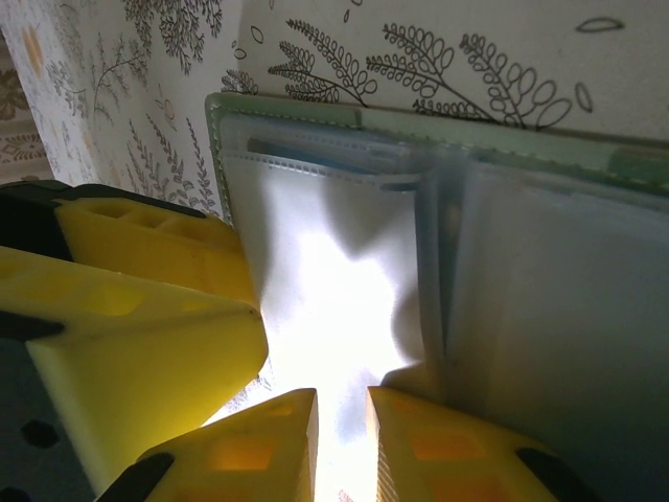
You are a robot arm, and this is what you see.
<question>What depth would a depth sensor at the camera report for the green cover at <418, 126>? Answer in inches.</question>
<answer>2.8 inches.</answer>
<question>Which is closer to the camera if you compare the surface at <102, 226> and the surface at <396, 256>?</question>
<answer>The surface at <396, 256>.</answer>
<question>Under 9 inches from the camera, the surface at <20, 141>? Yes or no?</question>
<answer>No.</answer>
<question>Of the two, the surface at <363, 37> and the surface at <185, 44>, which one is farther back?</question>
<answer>The surface at <185, 44>.</answer>
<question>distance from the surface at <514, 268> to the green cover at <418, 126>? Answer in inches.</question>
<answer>1.1 inches.</answer>
